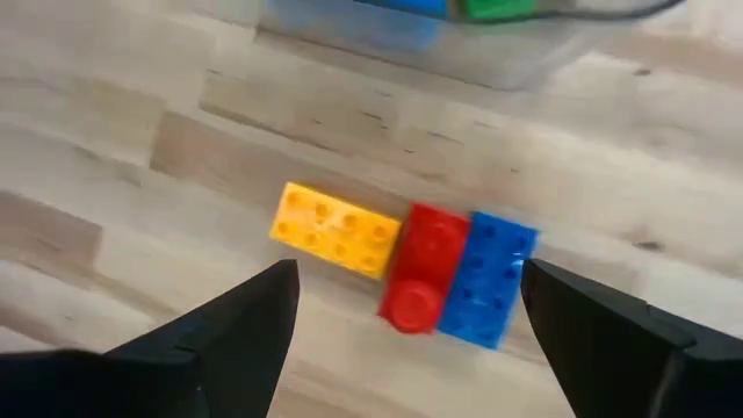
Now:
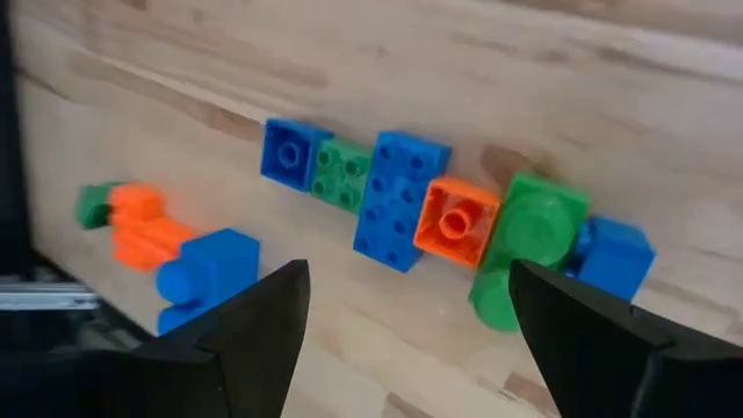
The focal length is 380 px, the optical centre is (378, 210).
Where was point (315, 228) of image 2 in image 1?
out of view
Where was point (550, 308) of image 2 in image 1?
on the gripper
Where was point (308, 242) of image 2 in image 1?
out of view
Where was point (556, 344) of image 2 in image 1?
on the gripper
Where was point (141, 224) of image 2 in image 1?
out of view
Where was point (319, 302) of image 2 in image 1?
out of view
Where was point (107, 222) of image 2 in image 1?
out of view
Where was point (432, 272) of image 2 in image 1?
out of view
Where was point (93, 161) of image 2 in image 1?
out of view
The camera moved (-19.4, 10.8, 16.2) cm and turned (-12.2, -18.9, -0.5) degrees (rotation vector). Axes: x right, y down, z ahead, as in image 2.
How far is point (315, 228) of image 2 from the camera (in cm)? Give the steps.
Same point in image 1: out of view, so can't triangulate
Depth by eye ≈ 23.4 cm
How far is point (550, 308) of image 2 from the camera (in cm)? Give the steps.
Same point in image 1: it moves with the camera, so can't triangulate
Depth by eye ≈ 8.6 cm
